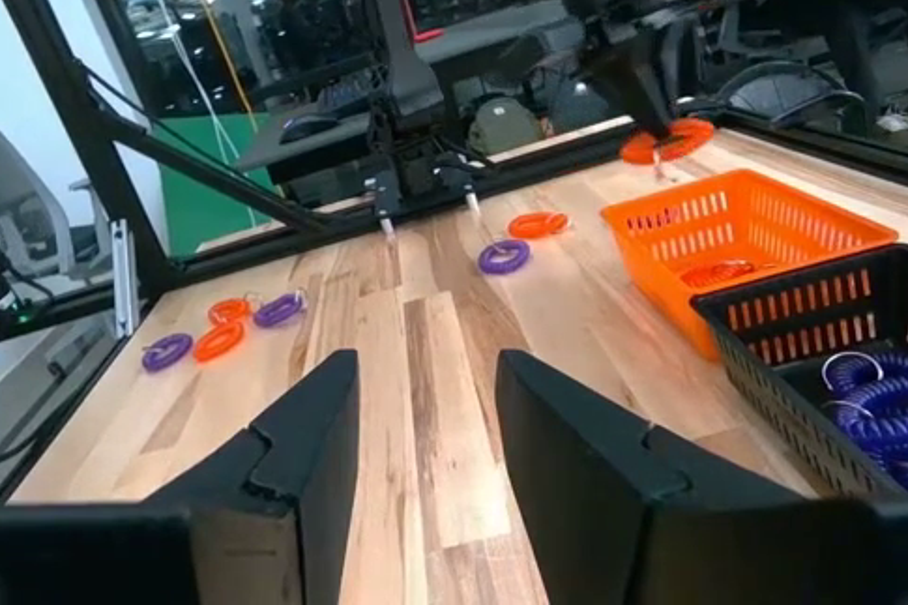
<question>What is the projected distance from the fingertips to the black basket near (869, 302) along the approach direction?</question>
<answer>Around 19.3 cm.</answer>
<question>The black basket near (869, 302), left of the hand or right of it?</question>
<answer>Right.</answer>
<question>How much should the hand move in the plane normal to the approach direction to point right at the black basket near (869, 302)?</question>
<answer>24.5 cm to the right / 7.0 cm down.</answer>
